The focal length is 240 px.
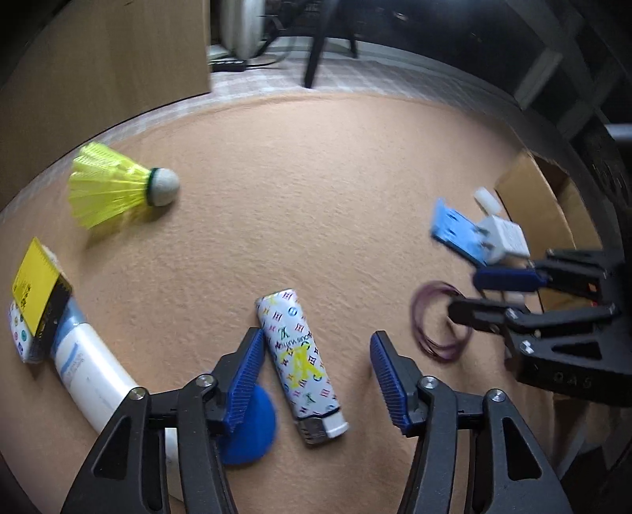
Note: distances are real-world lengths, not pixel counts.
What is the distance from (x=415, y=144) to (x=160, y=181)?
8.92 inches

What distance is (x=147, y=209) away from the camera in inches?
5.51

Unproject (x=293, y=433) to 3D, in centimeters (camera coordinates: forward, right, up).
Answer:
(10.7, -1.3, -8.7)

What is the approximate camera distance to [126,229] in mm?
132

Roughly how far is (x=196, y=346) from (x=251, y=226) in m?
0.079

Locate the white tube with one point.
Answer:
(95, 380)

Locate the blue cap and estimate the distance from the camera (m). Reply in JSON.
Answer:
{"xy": [253, 431], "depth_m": 0.093}

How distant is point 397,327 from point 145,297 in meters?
0.155

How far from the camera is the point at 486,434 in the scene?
1.84 inches

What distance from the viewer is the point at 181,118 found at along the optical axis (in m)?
0.180

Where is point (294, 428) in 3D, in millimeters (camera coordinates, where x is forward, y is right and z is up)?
(108, -12, -84)

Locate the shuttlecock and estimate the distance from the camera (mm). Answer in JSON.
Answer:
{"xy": [119, 190], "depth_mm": 111}

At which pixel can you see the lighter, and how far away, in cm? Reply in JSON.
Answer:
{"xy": [300, 362], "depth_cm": 10.9}

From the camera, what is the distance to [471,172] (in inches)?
8.30

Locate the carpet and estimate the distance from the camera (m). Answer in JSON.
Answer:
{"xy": [316, 166], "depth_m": 0.173}

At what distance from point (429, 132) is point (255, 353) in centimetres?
27.7

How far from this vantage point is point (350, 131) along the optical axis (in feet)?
0.648

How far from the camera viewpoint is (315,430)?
0.317ft

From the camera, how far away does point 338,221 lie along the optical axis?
158 mm

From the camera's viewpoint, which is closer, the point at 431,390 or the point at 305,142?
the point at 431,390

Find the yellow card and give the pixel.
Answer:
(34, 285)

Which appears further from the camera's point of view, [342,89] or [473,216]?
[342,89]
